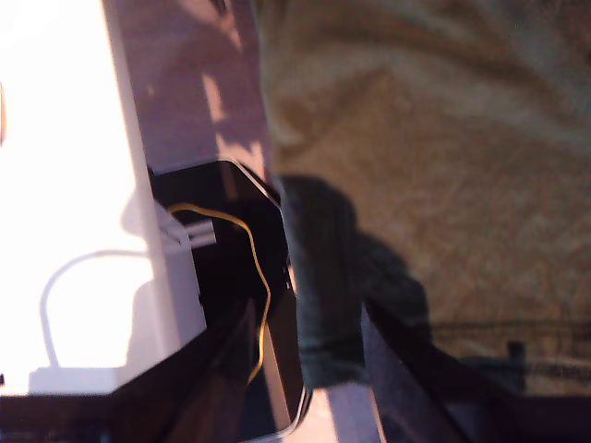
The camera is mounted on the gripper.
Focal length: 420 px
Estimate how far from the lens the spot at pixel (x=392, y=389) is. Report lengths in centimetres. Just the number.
10.0
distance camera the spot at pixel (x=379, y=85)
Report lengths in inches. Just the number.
7.6
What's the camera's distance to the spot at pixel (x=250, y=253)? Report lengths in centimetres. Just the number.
82.2
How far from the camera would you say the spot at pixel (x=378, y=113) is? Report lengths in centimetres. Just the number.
19.1
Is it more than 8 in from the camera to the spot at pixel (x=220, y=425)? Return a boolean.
false
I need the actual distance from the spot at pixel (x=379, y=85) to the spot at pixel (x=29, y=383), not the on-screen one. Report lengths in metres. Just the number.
0.197
